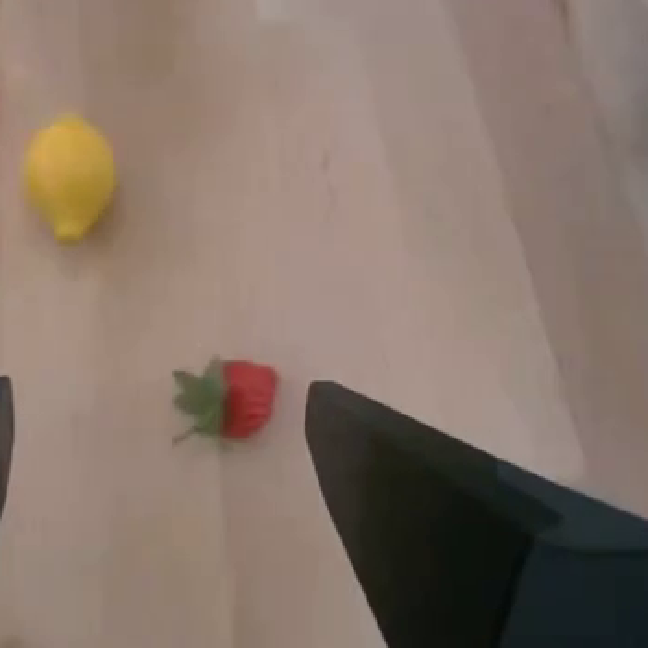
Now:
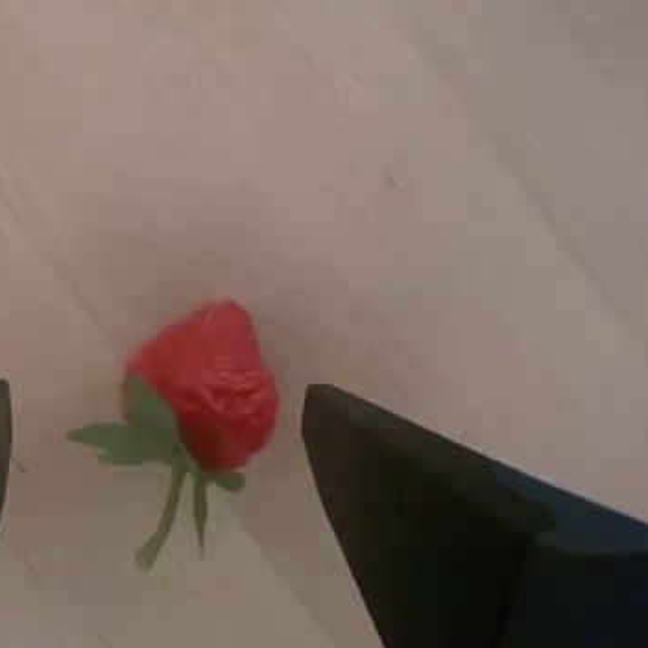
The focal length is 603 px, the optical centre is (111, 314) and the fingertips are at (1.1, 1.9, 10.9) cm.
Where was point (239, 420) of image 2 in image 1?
[252, 414]
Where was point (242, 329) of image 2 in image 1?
[270, 381]
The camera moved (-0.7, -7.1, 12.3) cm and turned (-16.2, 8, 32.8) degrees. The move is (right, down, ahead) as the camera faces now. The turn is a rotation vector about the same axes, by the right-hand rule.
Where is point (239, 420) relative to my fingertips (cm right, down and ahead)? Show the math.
In image 1: (252, 414)
Lens distortion: small
With the camera's turn undone = (252, 414) rotated by (16.2, -8, -32.8) degrees = (154, 183)
Parallax in y = 183 − 420 = -237 px
Pixels from centre = 183 − 314 = -131 px
Depth = (focal length × move down − pixels from centre × move ahead) / parallax = (603 × (-7.1) − (-131) × 12.3) / (-237) = (-4281.3 − (-1611.3)) / (-237) = -2670 / (-237) = 11.3 cm
Right of the camera = (x − centre x) × depth / focal length = (239 − 111) × 11.3 / 603 = 2.4 cm
Down from the camera = (y − centre y) × depth / focal length = (420 − 314) × 11.3 / 603 = 2.0 cm
From the fingertips = (right, down, depth) − fingertips = (2.4, 2.0, 11.3) − (1.1, 1.9, 10.9) = (1.3, 0.1, 0.4) cm
If I closed now, would that point be between the fingertips? yes
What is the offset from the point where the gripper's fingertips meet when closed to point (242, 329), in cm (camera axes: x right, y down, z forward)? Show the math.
In image 1: (270, 381)
Lens distortion: small
With the camera's turn undone = (270, 381) rotated by (16.2, -8, -32.8) degrees = (152, 145)
Parallax in y = 145 − 329 = -184 px
Pixels from centre = 145 − 314 = -169 px
Depth = (focal length × move down − pixels from centre × move ahead) / parallax = (603 × (-7.1) − (-169) × 12.3) / (-184) = (-4281.3 − (-2078.7)) / (-184) = -2202.6 / (-184) = 12.0 cm
Right of the camera = (x − centre x) × depth / focal length = (242 − 111) × 12.0 / 603 = 2.6 cm
Down from the camera = (y − centre y) × depth / focal length = (329 − 314) × 12.0 / 603 = 0.3 cm
From the fingertips = (right, down, depth) − fingertips = (2.6, 0.3, 12.0) − (1.1, 1.9, 10.9) = (1.5, -1.6, 1.1) cm
If I closed now, would that point be between the fingertips? no
